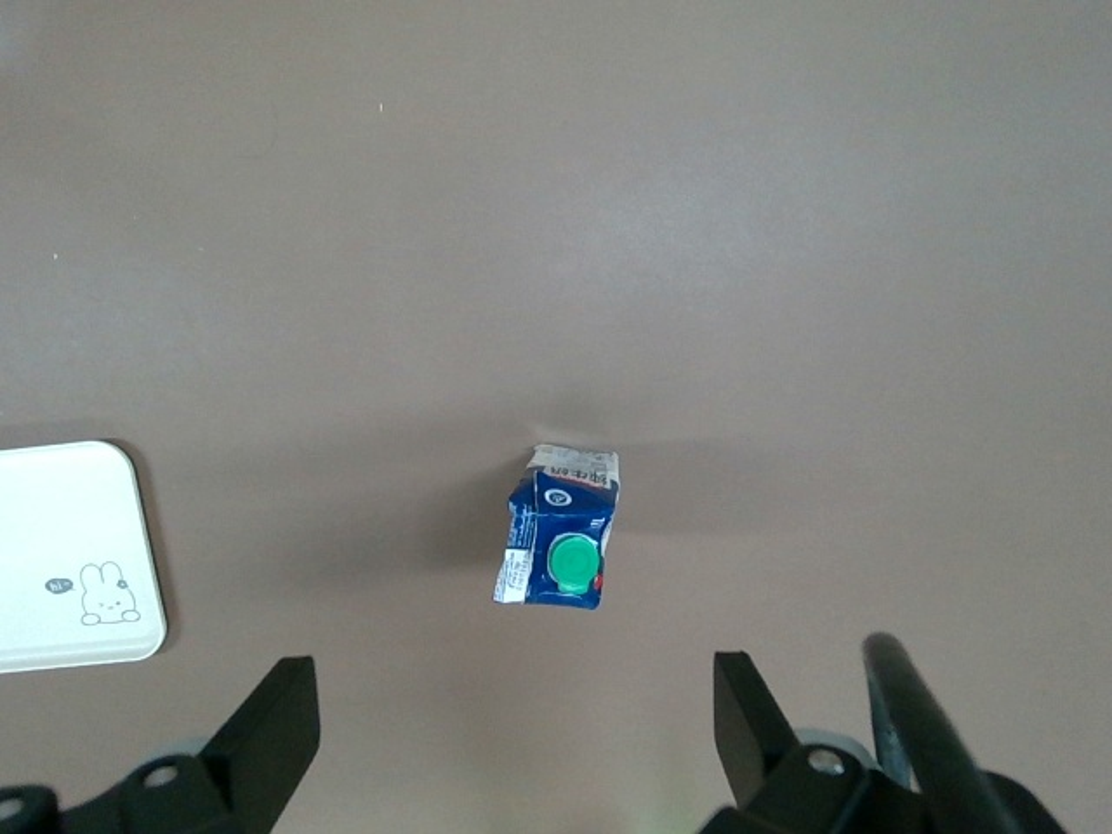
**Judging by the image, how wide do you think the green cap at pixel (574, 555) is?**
About 0.030m

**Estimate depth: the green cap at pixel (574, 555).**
About 0.419m

